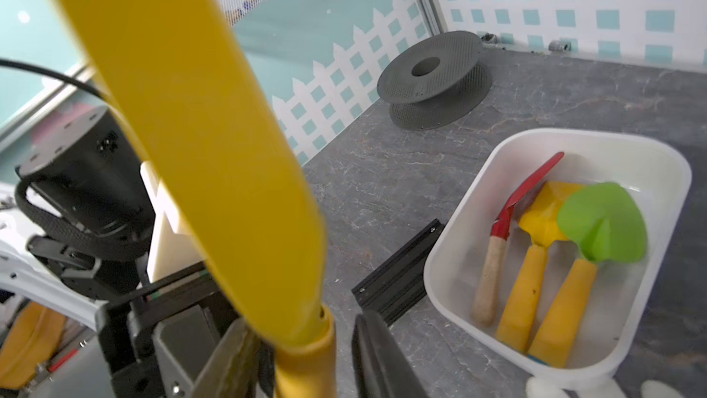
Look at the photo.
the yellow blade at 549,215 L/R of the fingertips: Right
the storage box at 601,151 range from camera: 361 millimeters
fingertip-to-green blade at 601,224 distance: 380 millimeters
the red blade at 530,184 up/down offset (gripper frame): 99 millimeters down
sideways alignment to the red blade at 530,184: 251 millimeters right
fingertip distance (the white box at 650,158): 418 millimeters
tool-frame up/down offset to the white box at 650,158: 57 millimeters down
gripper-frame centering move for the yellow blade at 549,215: 269 millimeters right / 125 millimeters down
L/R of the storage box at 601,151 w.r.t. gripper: Right
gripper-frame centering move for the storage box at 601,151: 329 millimeters right / 67 millimeters down
